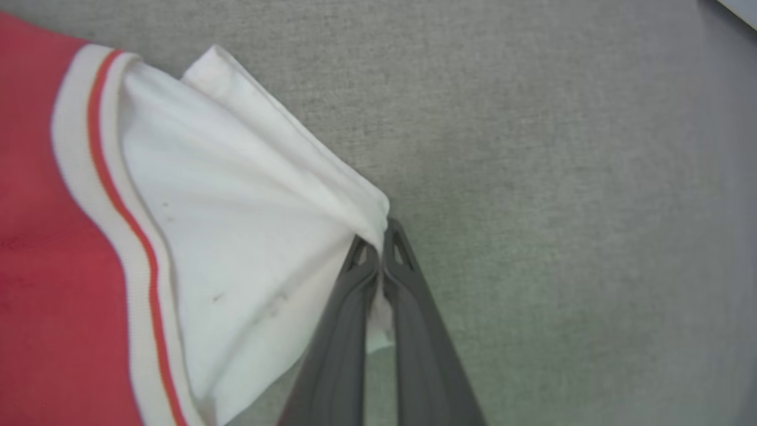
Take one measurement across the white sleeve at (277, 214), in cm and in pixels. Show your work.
Actual size ≈ 8.1 cm
Opposite edges: (168, 246), (375, 186)
Size in the image = √((375 − 168)² + (246 − 186)²) = 216 px
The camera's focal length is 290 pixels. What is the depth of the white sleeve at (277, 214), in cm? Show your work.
Distance = focal length × actual size / size in the image = 290 × 8.1 / 216 = 10.9 cm
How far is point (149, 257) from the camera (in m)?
0.105
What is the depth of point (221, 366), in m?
0.108
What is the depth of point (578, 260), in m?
0.114
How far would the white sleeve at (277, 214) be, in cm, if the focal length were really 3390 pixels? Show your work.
Distance = focal length × actual size / size in the image = 3390 × 8.1 / 216 = 127.1 cm
